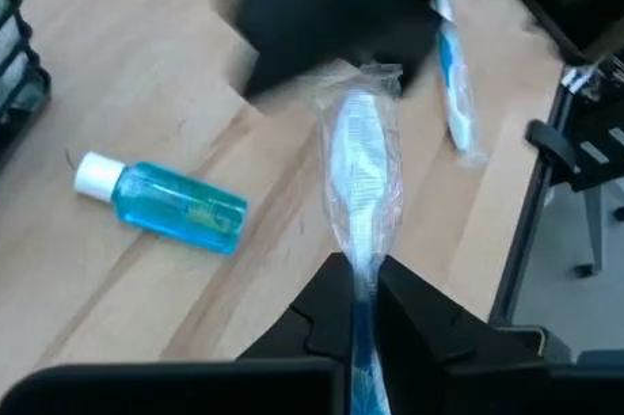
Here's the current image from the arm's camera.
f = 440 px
Question: Not the length, the width: how wide is the white cap at column 99, row 176?
Options: 0.044 m | 0.066 m | 0.020 m | 0.030 m
Answer: 0.020 m

Question: Tell me the distance between the camera and the white cap at column 99, row 176.
Options: 0.387 m | 0.665 m | 0.225 m | 0.131 m
Answer: 0.225 m

Question: please estimate depth for the wrapped toothbrush at column 360, row 202
Options: 0.062 m | 0.107 m
Answer: 0.107 m

